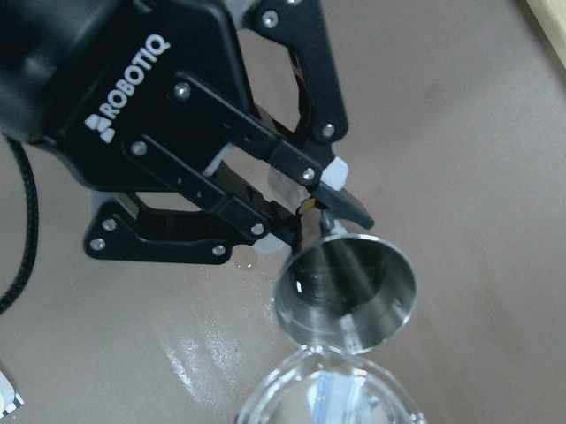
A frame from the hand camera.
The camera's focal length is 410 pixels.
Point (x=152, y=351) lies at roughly 38.3 centimeters from the camera.
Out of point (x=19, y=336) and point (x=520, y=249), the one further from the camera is point (x=19, y=336).
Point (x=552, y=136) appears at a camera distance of 30.7 centimeters.
